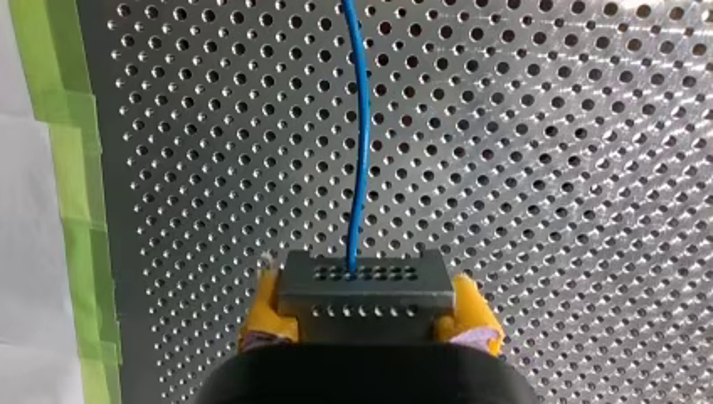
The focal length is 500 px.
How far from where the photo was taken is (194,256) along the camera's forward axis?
1.418ft

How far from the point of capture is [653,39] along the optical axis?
323 mm

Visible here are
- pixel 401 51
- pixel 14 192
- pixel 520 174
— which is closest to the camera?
pixel 401 51

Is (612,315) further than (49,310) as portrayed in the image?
No

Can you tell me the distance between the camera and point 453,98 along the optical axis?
350mm

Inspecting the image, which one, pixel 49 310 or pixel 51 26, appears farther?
pixel 49 310

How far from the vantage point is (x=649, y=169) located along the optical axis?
0.36 meters

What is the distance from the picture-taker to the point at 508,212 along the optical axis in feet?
1.26

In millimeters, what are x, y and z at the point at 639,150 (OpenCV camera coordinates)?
(195, -46, 353)

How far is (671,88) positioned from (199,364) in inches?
17.53

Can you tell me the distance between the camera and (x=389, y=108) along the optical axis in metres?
0.36

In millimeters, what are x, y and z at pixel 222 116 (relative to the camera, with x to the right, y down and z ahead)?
(-100, -73, 374)

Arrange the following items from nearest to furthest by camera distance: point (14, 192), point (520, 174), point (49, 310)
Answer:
point (520, 174), point (14, 192), point (49, 310)

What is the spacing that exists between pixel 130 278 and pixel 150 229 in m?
0.06

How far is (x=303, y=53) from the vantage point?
1.142 ft

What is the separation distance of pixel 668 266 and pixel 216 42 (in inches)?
14.67

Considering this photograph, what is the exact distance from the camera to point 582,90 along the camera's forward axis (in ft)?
1.12

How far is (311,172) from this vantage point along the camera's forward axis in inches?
15.17

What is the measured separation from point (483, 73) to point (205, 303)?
302 millimetres

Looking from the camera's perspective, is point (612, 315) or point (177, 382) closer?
point (612, 315)

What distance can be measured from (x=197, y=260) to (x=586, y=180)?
0.31 m

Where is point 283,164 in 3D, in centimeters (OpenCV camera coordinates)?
(-5.7, -4.0, 38.5)

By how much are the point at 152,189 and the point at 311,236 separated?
0.435 ft
